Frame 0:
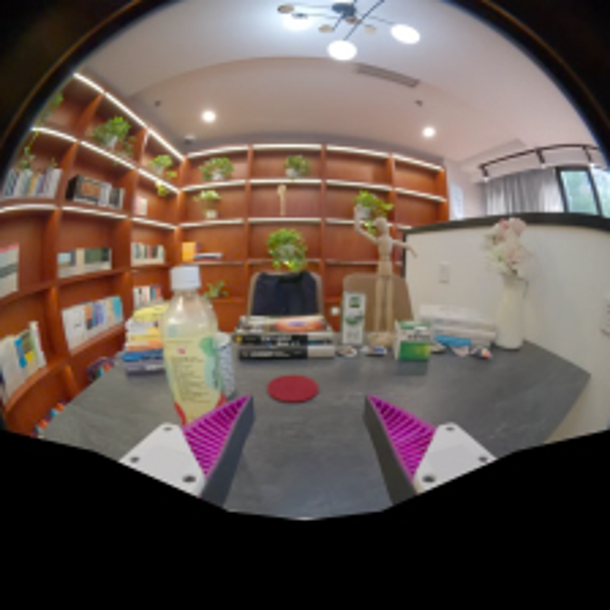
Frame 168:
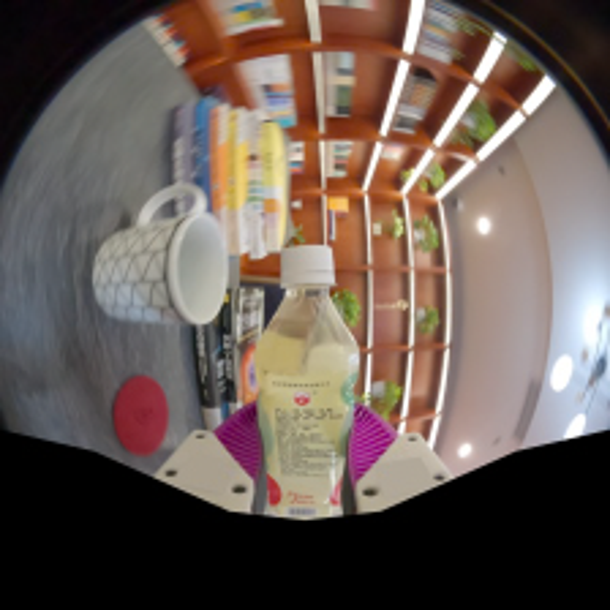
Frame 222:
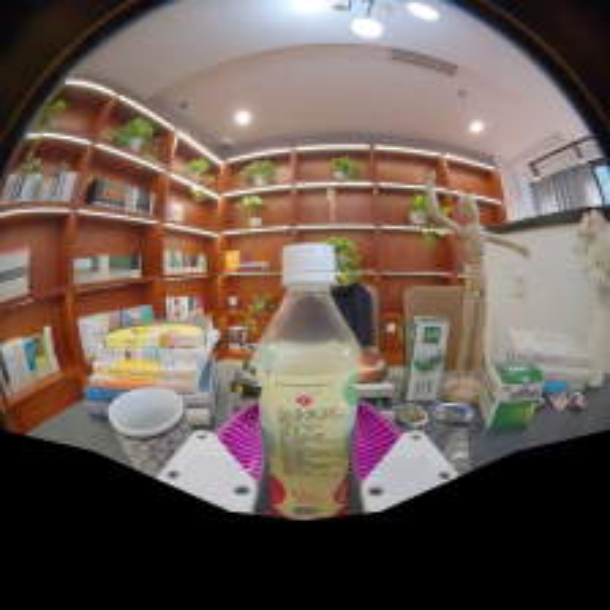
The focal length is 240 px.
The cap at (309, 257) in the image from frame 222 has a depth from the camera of 0.11 metres.
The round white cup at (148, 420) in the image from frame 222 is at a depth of 0.18 metres.
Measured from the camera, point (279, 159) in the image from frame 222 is 2.27 metres away.
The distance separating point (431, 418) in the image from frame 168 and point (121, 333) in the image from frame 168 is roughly 2.89 metres.
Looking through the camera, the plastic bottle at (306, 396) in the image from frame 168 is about 0.10 metres away.
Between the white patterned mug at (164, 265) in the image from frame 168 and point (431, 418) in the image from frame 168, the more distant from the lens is point (431, 418) in the image from frame 168.
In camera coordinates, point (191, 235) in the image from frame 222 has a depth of 2.13 metres.
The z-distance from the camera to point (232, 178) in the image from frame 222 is 2.36 metres.
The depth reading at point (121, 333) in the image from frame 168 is 0.16 metres.
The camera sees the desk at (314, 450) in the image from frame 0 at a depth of 0.25 metres.
